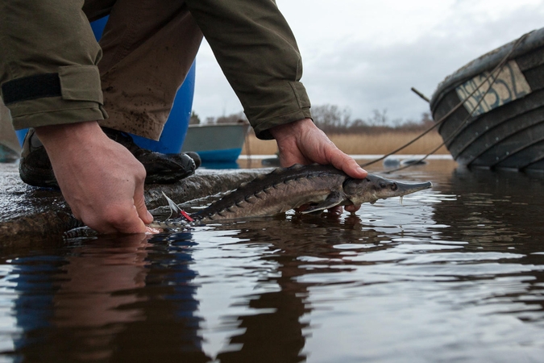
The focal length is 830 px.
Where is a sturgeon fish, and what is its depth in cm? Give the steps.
Position in the image: (290, 196)
Endpoints: (64, 235), (429, 183)
Size in the image = √((429 − 64)² + (235 − 183)²) = 369 px
Actual size ≈ 54.0 cm
Distance from the camera = focal length × actual size / size in the image = 830 × 54.0 / 369 = 121.5 cm
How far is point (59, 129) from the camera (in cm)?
98.6
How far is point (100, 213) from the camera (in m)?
1.007
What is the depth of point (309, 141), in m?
1.214
